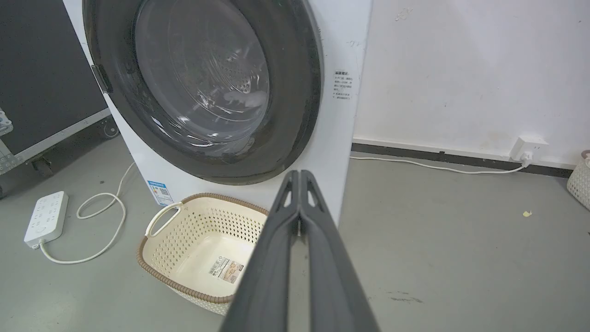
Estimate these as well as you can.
Using depth, how far is the door at (203, 78) from point (313, 144)? Answer in a sentence.
It comes to 0.280 metres.
Using depth, how far is point (442, 107) from point (486, 165)? Answer in a sentence.
It comes to 0.329 metres.
Using depth, how far is point (536, 110) from point (441, 313)? Answer in a sentence.
It comes to 0.800 metres.
